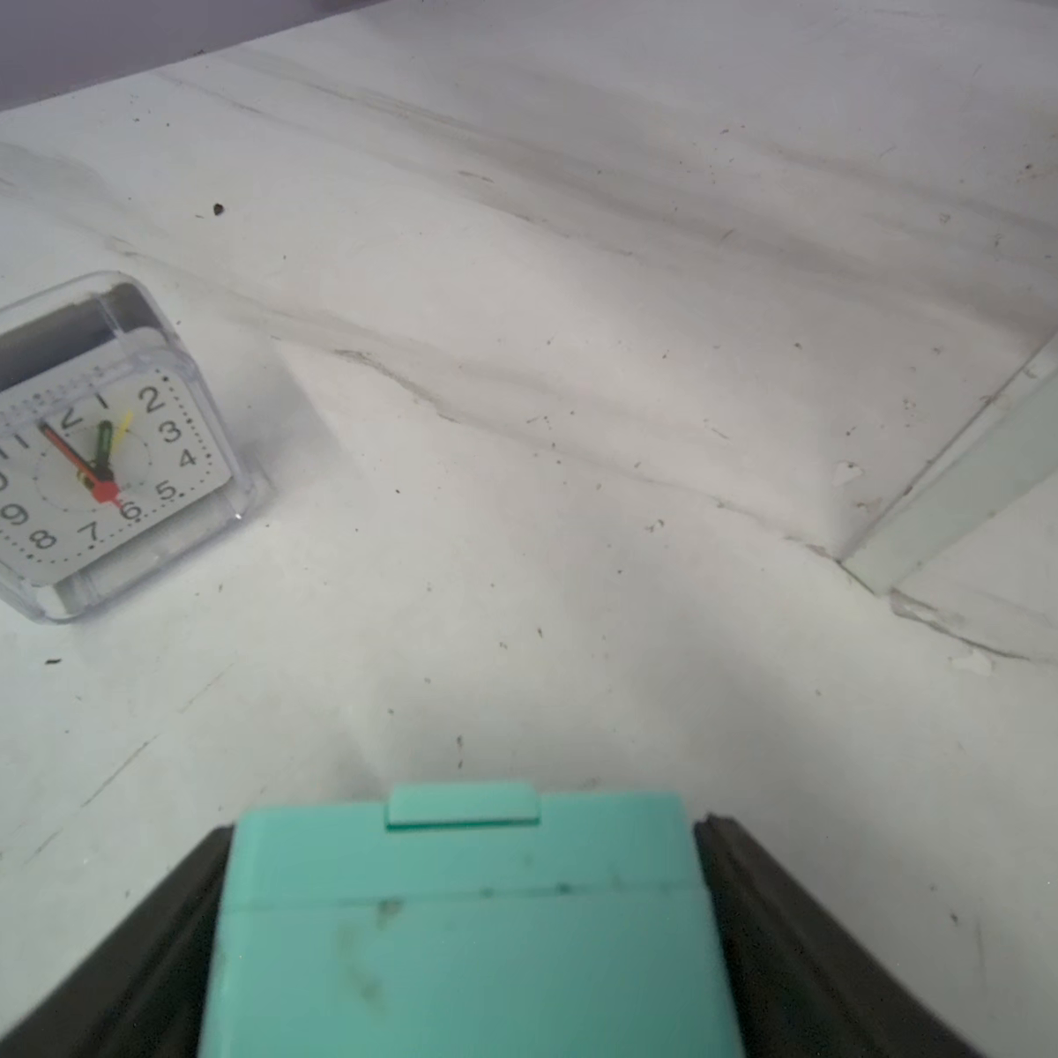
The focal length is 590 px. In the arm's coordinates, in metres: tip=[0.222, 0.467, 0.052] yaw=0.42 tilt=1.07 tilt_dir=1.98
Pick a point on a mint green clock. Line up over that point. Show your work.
Mint green clock: pixel (463, 944)
Going straight down, the gripper lands at: (472, 855)
Gap right in the image ≈ -0.002 m
Gap up in the image ≈ -0.011 m
Image right, in the arm's axes = (cos(yaw), sin(yaw)) = (cos(0.42), sin(0.42)) = (0.913, 0.408)
Image up, in the arm's axes = (-sin(yaw), cos(yaw)) = (-0.408, 0.913)
Move = gap right · image right + gap up · image up = -0.002 · (0.913, 0.408) + (-0.011) · (-0.408, 0.913) = (0.003, -0.011) m
Goal = tip + move = (0.222, 0.467) + (0.003, -0.011) = (0.225, 0.456) m
Distance to move = √(0.003² + (-0.011)²) = 0.011 m
Lined up to begin with (within 0.02 m)? 0.011 < 0.02, so yes
